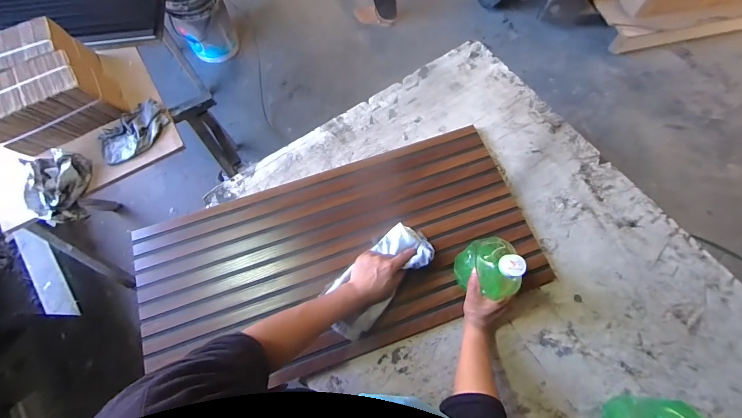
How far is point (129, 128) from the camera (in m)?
0.990
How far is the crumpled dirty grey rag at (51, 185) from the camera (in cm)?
93.1
